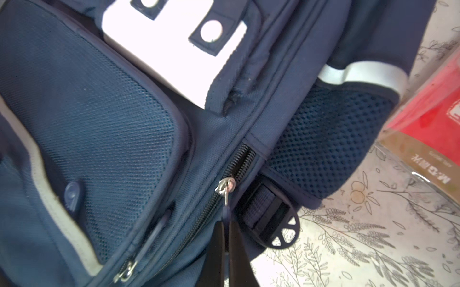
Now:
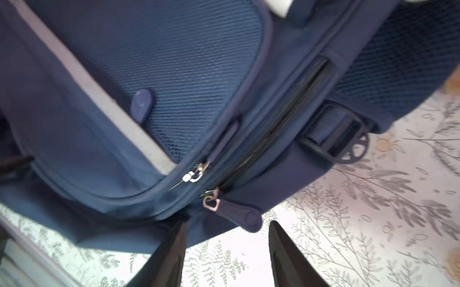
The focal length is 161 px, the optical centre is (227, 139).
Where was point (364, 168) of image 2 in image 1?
[341, 221]
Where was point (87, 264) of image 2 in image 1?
out of view
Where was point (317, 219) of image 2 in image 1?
[296, 274]
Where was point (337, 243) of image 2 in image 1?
out of view
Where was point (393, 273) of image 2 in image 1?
out of view
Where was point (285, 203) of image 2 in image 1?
[264, 255]
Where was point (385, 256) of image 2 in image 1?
out of view
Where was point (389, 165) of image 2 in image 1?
[366, 218]
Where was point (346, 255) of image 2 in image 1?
out of view
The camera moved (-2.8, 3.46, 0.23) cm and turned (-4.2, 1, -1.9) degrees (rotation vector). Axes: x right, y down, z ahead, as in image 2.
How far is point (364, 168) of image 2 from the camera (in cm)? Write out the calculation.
In image 1: (341, 221)
Lens distortion: small, but non-square pixels can throw off triangulation
Depth by eye ≈ 14.2 cm
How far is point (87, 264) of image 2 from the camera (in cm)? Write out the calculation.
In image 1: out of view, so can't triangulate
Depth by eye ≈ 21.1 cm
